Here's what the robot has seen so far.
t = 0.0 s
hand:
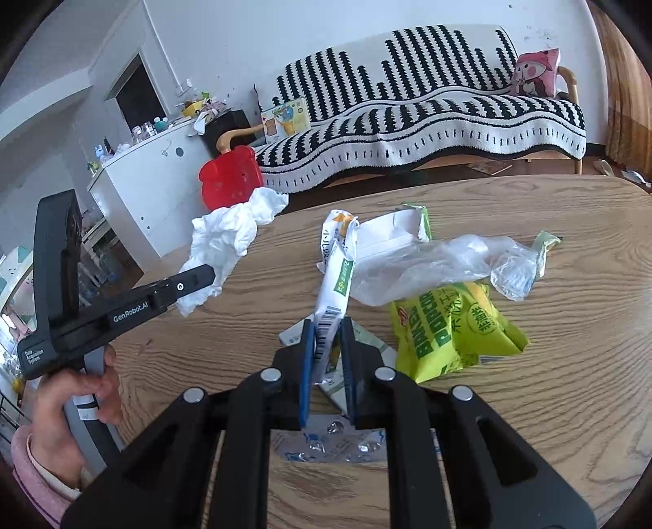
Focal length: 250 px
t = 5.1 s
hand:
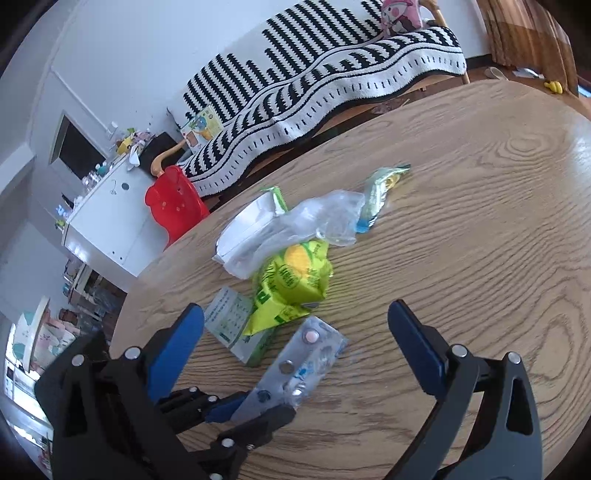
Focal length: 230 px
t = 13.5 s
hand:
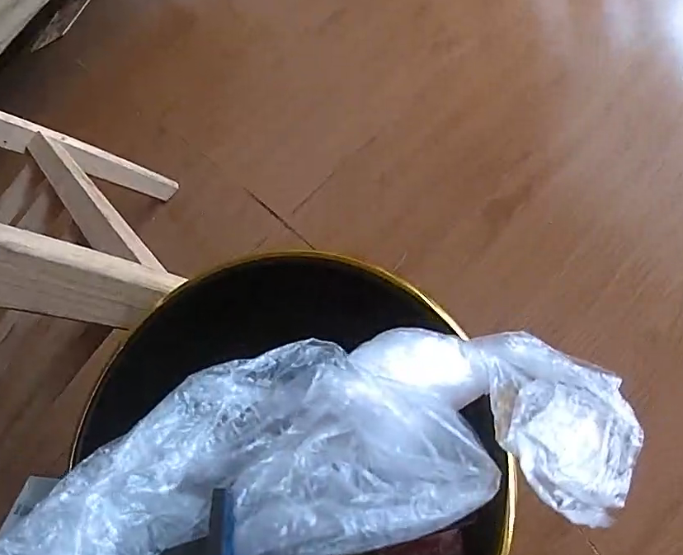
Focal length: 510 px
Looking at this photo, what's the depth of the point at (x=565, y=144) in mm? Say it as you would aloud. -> five hundred eighty-three millimetres
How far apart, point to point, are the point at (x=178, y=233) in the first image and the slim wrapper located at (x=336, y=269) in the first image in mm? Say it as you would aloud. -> one thousand four hundred twenty-six millimetres
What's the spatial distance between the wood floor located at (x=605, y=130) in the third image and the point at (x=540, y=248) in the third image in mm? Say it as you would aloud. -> two hundred eight millimetres
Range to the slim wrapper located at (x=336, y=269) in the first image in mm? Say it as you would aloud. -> one hundred forty millimetres
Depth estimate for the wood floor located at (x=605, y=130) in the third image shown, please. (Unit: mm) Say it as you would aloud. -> five hundred seventy-five millimetres
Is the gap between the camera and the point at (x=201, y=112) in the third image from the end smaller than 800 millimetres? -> nope
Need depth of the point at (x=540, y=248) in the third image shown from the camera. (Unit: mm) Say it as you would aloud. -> five hundred thirty-five millimetres
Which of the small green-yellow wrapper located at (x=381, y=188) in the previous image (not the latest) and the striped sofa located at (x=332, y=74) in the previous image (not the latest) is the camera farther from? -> the striped sofa
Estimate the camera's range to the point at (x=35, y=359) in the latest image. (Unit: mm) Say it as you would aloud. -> three hundred seventy-nine millimetres
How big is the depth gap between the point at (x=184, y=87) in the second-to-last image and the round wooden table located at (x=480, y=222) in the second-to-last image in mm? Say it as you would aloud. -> one thousand twenty-nine millimetres
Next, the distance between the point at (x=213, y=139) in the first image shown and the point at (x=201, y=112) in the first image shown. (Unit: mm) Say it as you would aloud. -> two hundred thirty-two millimetres
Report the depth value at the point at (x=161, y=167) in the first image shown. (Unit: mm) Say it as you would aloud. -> one thousand one hundred forty-seven millimetres
